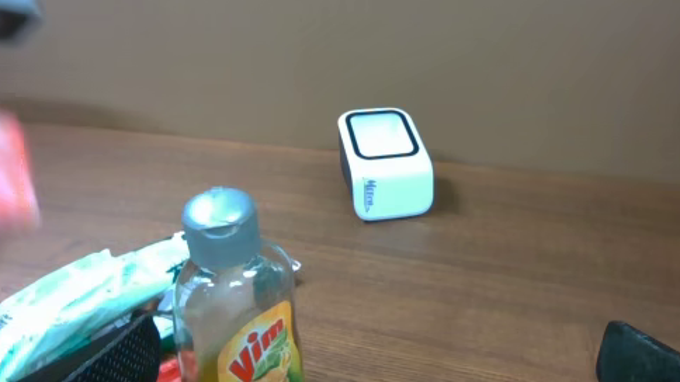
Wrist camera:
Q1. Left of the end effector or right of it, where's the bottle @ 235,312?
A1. left

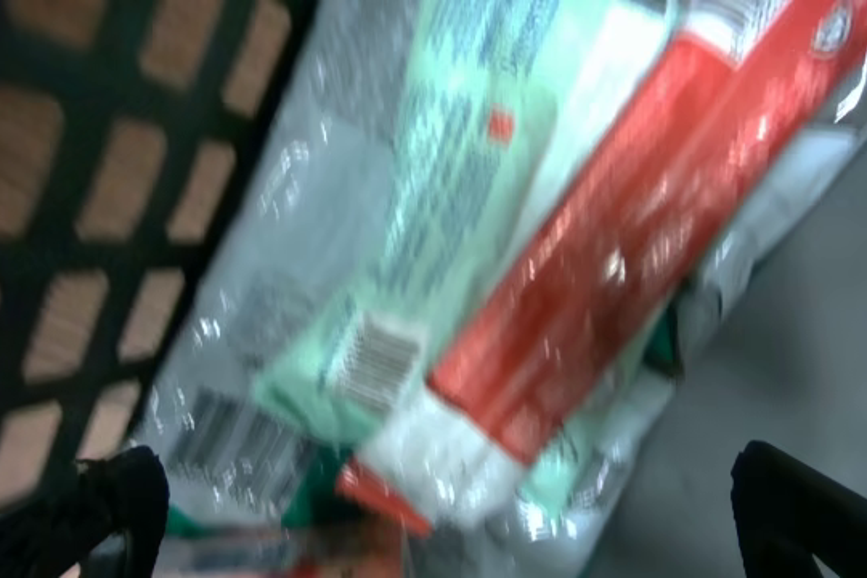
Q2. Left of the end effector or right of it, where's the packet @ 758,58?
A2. right

